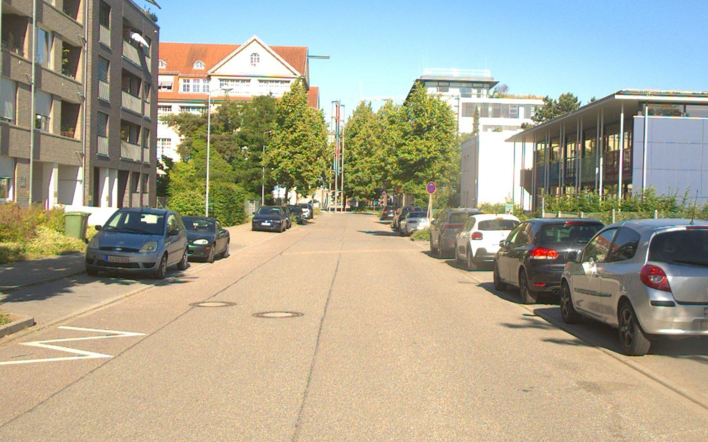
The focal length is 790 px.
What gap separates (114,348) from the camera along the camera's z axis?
8.92 metres

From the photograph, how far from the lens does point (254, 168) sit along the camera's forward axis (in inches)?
2716

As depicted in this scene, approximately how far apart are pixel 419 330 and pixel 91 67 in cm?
3565

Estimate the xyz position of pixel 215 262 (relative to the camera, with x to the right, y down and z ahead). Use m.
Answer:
(-4.07, 1.15, 23.10)

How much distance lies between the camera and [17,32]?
3442 centimetres

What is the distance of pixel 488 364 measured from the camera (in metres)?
8.21

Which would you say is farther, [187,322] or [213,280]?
[213,280]

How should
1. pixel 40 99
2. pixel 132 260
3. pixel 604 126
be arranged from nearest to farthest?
pixel 132 260 < pixel 40 99 < pixel 604 126

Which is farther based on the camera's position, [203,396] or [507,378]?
[507,378]

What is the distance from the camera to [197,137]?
2761 inches

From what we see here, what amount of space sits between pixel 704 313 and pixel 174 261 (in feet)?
41.2

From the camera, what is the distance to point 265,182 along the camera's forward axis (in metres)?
67.8

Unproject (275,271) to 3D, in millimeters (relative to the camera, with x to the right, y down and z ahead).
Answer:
(-1969, 1212, 19829)

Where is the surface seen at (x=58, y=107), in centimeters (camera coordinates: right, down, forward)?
(-1423, -524, 3792)

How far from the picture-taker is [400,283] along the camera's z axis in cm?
1733

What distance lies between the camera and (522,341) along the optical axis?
9.72 meters

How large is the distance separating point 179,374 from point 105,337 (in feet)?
8.14

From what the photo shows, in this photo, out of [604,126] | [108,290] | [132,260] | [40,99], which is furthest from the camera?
[604,126]

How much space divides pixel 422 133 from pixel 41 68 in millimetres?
18853

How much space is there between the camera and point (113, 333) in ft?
32.9

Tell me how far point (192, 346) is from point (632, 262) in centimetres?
512

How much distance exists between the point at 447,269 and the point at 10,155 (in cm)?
2034

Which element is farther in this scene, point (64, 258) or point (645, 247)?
point (64, 258)
